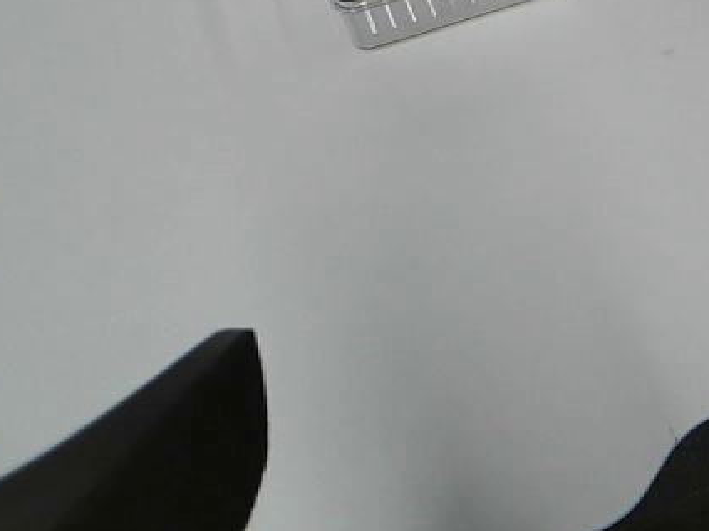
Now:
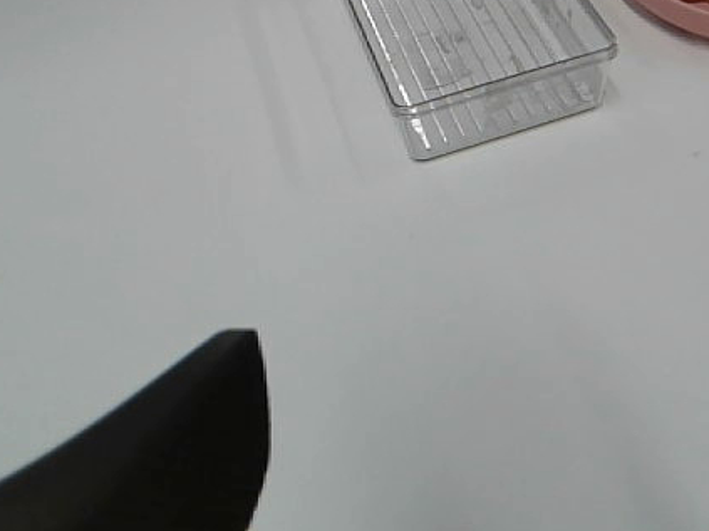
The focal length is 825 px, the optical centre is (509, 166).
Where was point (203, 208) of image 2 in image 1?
[121, 98]
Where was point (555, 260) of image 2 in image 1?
[512, 176]
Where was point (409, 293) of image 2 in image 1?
[355, 210]
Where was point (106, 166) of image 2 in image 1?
[3, 39]
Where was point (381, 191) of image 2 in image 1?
[322, 85]
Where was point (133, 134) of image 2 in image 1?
out of view
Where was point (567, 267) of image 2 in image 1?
[524, 184]
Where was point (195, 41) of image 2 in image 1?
out of view
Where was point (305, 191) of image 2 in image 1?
[237, 81]
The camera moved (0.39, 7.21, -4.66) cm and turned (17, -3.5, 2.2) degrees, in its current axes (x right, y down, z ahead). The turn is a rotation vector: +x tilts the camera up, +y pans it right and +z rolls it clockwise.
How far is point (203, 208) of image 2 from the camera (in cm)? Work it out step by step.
Same point in image 1: (121, 98)
Lens distortion: small
Without the rotation = (121, 98) rotated by (-17, 3.5, -2.2) degrees = (176, 358)
Parallax in y = 358 − 208 = 150 px
Pixels from centre = 358 − 166 = 192 px
Depth = (focal length × move down − pixels from centre × move ahead) / parallax = (825 × 7.21 − 192 × (-4.66)) / 150 = (5948.25 − (-894.72)) / 150 = 6842.97 / 150 = 45.6 cm
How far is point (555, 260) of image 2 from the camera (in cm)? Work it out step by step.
Same point in image 1: (512, 176)
Lens distortion: small
Without the rotation = (512, 176) rotated by (-17, 3.5, -2.2) degrees = (570, 428)
Parallax in y = 428 − 260 = 168 px
Pixels from centre = 428 − 166 = 262 px
Depth = (focal length × move down − pixels from centre × move ahead) / parallax = (825 × 7.21 − 262 × (-4.66)) / 168 = (5948.25 − (-1220.92)) / 168 = 7169.17 / 168 = 42.7 cm
